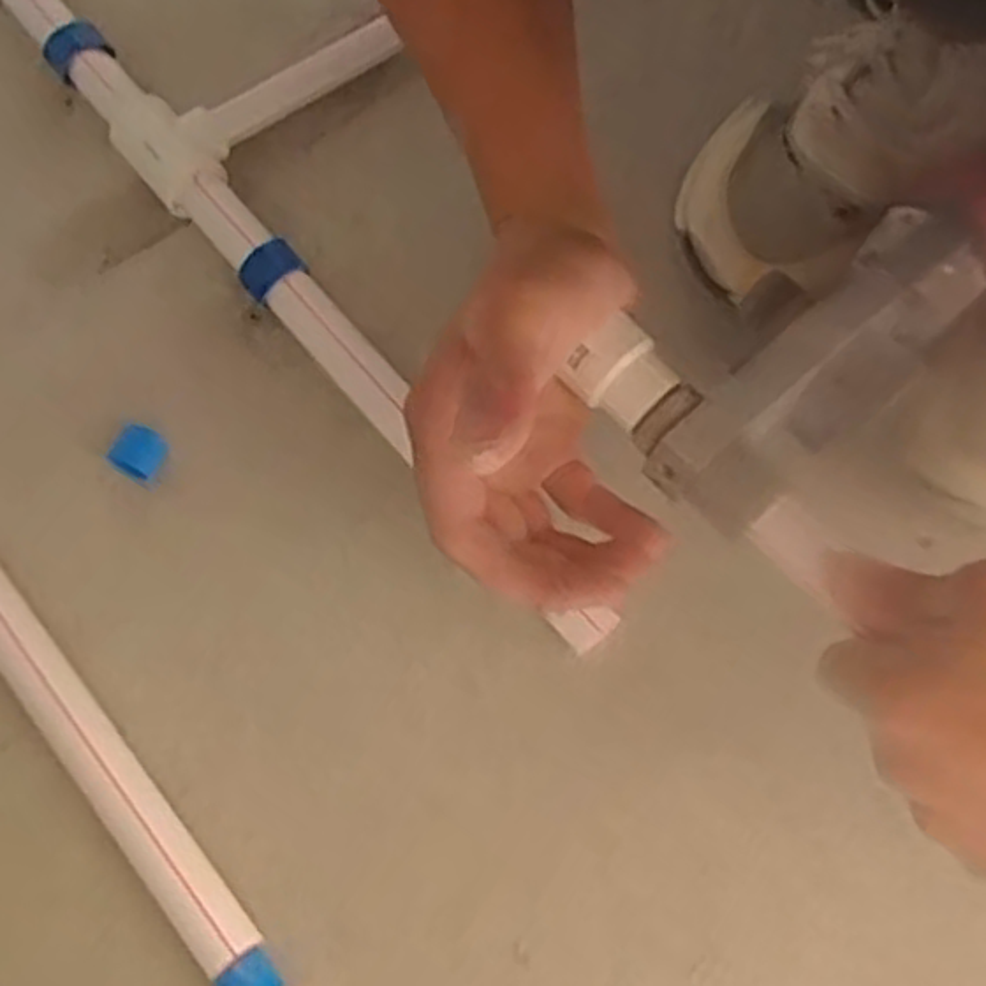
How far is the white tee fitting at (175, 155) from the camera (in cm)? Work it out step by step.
Edges: (108, 122), (189, 217)
Real span ≈ 6.7 cm
Span in the image = sqrt((189 - 108)^2 + (217 - 122)^2) = 125 px
Focal length ≈ 1030 px
Distance = focal length * real span / span in the image = 1030 * 6.7 / 125 = 55.2 cm
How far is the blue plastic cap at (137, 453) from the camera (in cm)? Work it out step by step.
Edges: (114, 439), (162, 467)
Real span ≈ 2.7 cm
Span in the image = sqrt((162 - 114)^2 + (467 - 439)^2) = 56 px
Distance = focal length * real span / span in the image = 1030 * 2.7 / 56 = 49.7 cm
